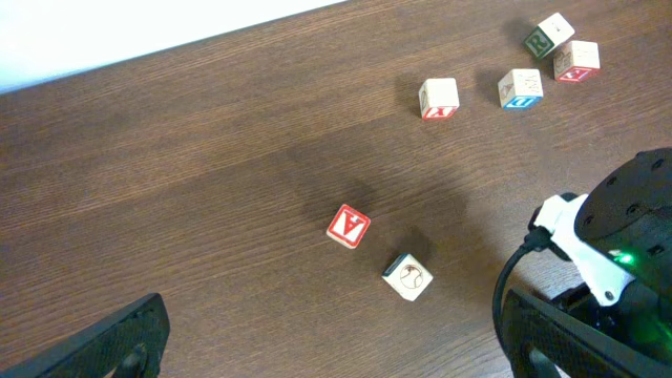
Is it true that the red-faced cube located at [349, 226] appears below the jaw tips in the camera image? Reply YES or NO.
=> NO
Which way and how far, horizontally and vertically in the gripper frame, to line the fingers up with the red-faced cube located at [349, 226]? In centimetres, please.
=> right: 1.1 and down: 9.4
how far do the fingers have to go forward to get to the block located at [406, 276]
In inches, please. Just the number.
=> 6.6
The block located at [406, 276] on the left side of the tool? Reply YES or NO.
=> NO
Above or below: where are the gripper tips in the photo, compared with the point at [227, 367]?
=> above
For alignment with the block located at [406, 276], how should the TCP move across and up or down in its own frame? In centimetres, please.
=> right: 6.2 and down: 13.0
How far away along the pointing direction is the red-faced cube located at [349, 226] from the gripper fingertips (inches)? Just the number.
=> 7.6
